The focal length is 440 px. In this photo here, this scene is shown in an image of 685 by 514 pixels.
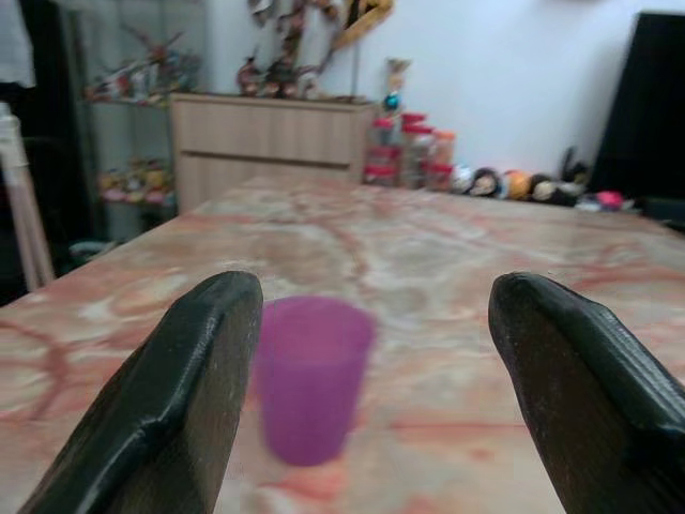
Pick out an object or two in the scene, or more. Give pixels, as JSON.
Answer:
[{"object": "cup", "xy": [311, 379]}]

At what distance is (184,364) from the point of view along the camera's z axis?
0.206ft

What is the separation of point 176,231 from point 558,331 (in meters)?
0.626

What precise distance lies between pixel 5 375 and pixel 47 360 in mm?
26

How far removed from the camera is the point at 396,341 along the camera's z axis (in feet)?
1.303

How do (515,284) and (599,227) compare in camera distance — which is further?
(599,227)

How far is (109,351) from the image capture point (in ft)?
1.146

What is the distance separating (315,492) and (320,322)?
0.096 m

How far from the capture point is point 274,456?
10.39 inches

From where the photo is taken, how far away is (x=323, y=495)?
9.53 inches

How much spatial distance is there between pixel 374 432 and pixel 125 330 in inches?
9.39

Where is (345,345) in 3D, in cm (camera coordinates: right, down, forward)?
(-0.1, 5.3, 25.7)

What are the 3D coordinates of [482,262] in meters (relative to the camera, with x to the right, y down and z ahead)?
(0.188, 0.009, 0.598)

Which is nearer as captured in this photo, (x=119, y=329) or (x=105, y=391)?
(x=105, y=391)

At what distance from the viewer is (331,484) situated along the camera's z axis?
249mm

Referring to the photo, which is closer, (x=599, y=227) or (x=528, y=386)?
(x=528, y=386)

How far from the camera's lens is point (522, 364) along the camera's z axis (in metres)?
0.088

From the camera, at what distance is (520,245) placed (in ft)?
2.260
